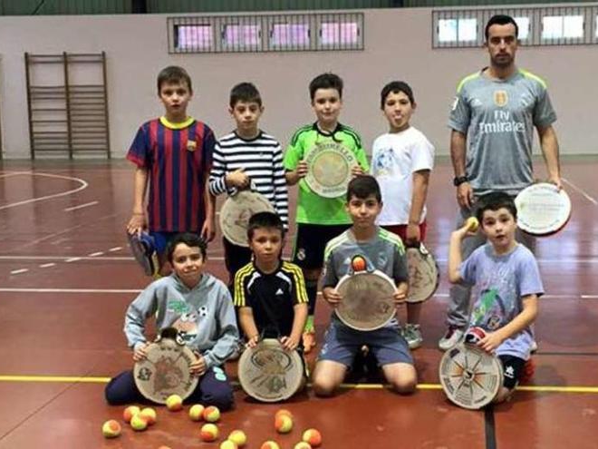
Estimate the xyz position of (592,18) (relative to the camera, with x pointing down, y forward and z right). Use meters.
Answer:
(-5.62, 21.27, 8.01)

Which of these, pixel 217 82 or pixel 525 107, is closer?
pixel 525 107

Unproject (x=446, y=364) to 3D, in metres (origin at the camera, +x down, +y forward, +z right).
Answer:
(0.75, 4.24, 0.80)

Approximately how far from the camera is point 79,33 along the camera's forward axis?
2282cm

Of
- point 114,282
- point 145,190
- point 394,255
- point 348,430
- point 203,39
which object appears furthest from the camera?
point 203,39

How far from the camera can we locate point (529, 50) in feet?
70.5

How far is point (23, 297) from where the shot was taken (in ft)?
23.0

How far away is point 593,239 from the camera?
9335 millimetres

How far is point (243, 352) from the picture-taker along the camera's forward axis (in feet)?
14.8

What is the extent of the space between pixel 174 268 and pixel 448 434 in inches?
70.1

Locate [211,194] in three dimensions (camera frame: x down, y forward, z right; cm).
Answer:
(-20, 533, -59)

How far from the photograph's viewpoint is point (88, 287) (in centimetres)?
730

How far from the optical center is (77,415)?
425 cm

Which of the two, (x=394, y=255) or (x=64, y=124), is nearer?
(x=394, y=255)

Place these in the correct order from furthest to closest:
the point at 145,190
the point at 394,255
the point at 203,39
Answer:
the point at 203,39 → the point at 145,190 → the point at 394,255

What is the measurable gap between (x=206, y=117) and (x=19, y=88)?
18.4 feet

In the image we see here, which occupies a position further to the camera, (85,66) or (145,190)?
(85,66)

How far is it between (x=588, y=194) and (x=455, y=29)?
9670mm

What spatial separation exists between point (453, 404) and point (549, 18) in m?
19.4

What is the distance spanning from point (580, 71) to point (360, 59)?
606 cm

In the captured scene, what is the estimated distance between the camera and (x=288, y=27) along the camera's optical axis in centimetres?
2230

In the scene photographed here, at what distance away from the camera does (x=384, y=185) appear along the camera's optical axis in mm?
5192

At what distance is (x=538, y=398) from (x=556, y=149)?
1736 millimetres
